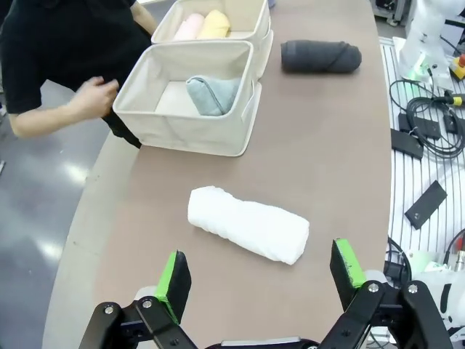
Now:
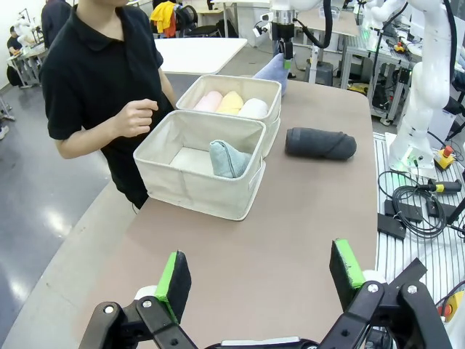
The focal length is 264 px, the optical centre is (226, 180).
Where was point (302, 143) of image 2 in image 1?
[299, 58]
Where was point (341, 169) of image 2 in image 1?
[346, 84]
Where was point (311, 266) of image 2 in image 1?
[320, 198]
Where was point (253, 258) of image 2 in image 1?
[257, 195]
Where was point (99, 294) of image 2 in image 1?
[108, 258]
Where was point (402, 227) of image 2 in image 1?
[419, 145]
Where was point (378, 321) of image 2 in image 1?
on the gripper
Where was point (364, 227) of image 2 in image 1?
[376, 148]
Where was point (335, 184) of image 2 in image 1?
[341, 100]
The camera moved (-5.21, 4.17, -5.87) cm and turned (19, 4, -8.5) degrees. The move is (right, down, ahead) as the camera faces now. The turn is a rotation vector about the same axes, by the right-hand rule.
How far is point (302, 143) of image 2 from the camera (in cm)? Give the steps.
Same point in image 1: (299, 58)
Lens distortion: too large to triangulate
Depth by eye ≈ 77.0 cm
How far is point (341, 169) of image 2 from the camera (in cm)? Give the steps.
Same point in image 1: (346, 84)
Lens distortion: too large to triangulate
Depth by eye ≈ 79.6 cm
